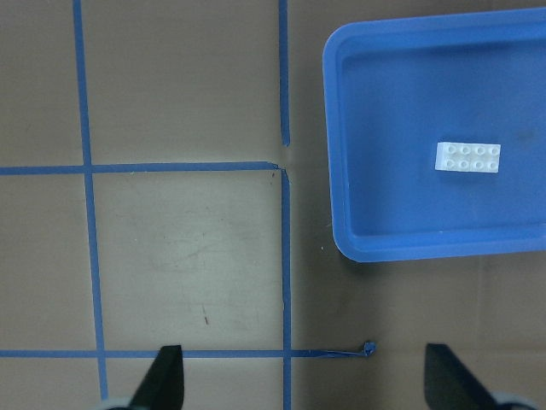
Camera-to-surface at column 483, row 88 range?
45.9 cm
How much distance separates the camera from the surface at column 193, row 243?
49.1 cm
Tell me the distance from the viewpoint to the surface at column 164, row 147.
47.8 cm
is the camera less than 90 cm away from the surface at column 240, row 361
yes
